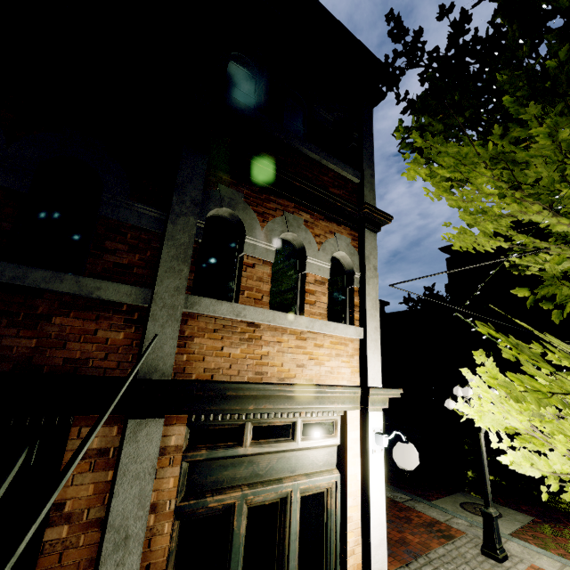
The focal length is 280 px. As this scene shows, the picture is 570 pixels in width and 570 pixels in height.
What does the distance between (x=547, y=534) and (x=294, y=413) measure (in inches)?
363

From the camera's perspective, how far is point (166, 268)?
2.83 m

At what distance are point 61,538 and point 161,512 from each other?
2.37 feet

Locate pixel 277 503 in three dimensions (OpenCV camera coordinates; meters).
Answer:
(-0.09, 2.62, 3.41)

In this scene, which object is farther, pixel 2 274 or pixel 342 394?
pixel 342 394

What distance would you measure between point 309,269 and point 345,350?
1298mm

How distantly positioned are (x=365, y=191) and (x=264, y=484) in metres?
4.59

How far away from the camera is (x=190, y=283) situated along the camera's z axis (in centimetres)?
309

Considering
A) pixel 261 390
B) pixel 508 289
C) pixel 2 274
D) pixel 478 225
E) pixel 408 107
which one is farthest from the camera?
pixel 508 289

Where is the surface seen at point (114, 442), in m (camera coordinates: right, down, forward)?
(-1.51, 1.39, 2.53)

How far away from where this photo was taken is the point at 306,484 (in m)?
3.53

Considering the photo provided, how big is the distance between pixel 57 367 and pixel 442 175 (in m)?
4.01

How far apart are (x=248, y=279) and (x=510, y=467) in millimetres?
3493

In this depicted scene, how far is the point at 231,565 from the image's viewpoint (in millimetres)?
2875

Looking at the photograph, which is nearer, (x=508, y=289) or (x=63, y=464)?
(x=63, y=464)

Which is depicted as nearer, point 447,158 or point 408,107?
point 447,158

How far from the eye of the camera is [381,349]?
24.5 meters

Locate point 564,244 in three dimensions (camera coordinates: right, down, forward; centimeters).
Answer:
(283, -41, 288)

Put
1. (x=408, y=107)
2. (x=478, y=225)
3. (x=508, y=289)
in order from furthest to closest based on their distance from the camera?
(x=508, y=289)
(x=408, y=107)
(x=478, y=225)

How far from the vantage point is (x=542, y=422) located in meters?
3.58

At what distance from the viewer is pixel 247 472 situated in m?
3.23

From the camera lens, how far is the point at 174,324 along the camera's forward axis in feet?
9.06

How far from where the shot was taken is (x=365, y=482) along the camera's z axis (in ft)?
12.4
